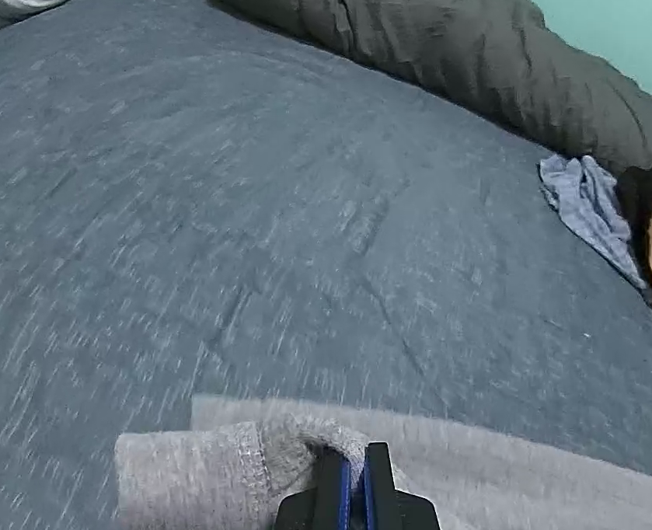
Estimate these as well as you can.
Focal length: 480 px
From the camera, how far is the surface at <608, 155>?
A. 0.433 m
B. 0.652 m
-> B
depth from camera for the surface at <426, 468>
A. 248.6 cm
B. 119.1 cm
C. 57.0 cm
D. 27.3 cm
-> D
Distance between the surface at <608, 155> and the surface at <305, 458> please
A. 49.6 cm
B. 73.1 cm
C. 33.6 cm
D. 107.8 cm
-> B
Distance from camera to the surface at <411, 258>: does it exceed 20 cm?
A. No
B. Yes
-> B
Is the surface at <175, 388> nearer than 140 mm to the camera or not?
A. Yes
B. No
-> B
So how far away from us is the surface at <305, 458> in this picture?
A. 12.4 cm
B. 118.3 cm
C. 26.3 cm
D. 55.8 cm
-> A
